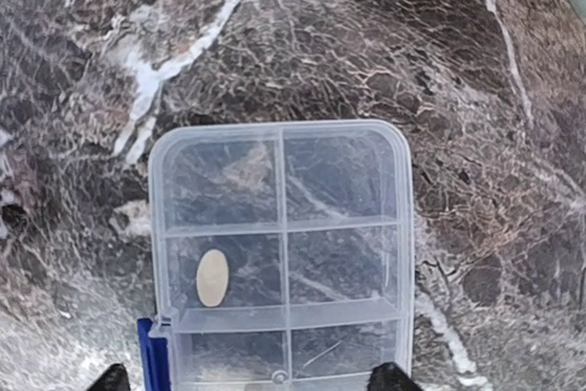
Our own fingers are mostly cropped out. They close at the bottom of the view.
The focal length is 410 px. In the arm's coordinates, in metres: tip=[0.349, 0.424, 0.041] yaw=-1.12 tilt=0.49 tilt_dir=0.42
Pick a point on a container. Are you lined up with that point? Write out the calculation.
Container: at (304, 203)
Spot straight below the gripper: (252, 352)
Offset right in the picture ≈ 0.016 m
Offset up in the picture ≈ 0.046 m
Picture right, in the arm's axes = (cos(yaw), sin(yaw)) = (cos(-1.12), sin(-1.12)) = (0.436, -0.900)
Picture up, in the arm's axes = (-sin(yaw), cos(yaw)) = (0.900, 0.436)
Move = offset right × picture right + offset up × picture up = 0.016 × (0.436, -0.900) + 0.046 × (0.900, 0.436) = (0.048, 0.006) m
Target = tip + move = (0.349, 0.424) + (0.048, 0.006) = (0.397, 0.430) m
Length of the move = √(0.048² + 0.006²) = 0.048 m
Lined up (within 0.02 m)? 0.048 ≥ 0.02, so no
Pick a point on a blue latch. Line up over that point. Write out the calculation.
Blue latch: at (154, 350)
Spot straight below the gripper: (252, 352)
Offset right in the picture ≈ -0.024 m
Offset up in the picture ≈ 0.010 m
Picture right, in the arm's axes = (cos(yaw), sin(yaw)) = (cos(-1.12), sin(-1.12)) = (0.436, -0.900)
Picture up, in the arm's axes = (-sin(yaw), cos(yaw)) = (0.900, 0.436)
Move = offset right × picture right + offset up × picture up = -0.024 × (0.436, -0.900) + 0.010 × (0.900, 0.436) = (-0.001, 0.026) m
Target = tip + move = (0.349, 0.424) + (-0.001, 0.026) = (0.348, 0.450) m
Length of the move = √((-0.001)² + 0.026²) = 0.026 m
Lined up before the move (within 0.02 m)? 0.026 ≥ 0.02, so no
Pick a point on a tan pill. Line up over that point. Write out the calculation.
Tan pill: at (212, 266)
Spot straight below the gripper: (252, 352)
Offset right in the picture ≈ -0.011 m
Offset up in the picture ≈ 0.028 m
Picture right, in the arm's axes = (cos(yaw), sin(yaw)) = (cos(-1.12), sin(-1.12)) = (0.436, -0.900)
Picture up, in the arm's axes = (-sin(yaw), cos(yaw)) = (0.900, 0.436)
Move = offset right × picture right + offset up × picture up = -0.011 × (0.436, -0.900) + 0.028 × (0.900, 0.436) = (0.020, 0.022) m
Target = tip + move = (0.349, 0.424) + (0.020, 0.022) = (0.369, 0.446) m
Length of the move = √(0.020² + 0.022²) = 0.030 m
Lined up before the move (within 0.02 m)? 0.030 ≥ 0.02, so no
